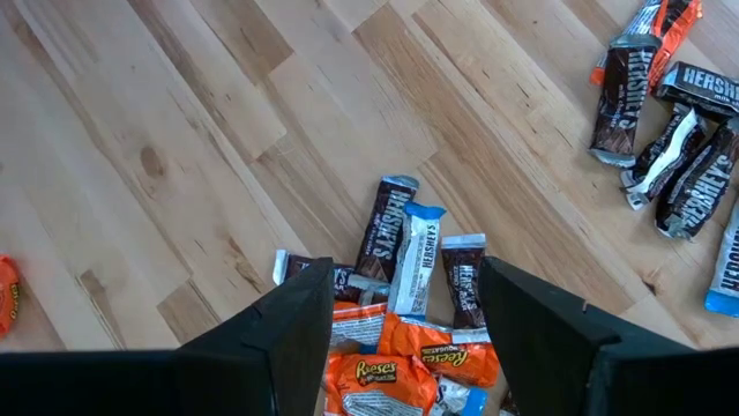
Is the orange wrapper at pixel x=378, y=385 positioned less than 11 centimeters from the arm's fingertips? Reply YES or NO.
NO
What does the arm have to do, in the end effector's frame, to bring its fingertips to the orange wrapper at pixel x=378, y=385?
left by 1.0 centimeters, down by 14.3 centimeters, forward by 9.8 centimeters
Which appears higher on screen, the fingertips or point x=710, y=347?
the fingertips
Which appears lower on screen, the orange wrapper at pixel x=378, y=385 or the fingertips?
the orange wrapper at pixel x=378, y=385
